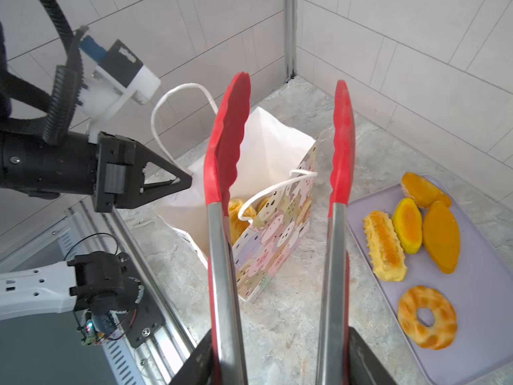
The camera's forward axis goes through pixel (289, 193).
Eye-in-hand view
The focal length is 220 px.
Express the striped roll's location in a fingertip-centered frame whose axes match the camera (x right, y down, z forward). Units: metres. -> [0.218, 0.012, 0.369]
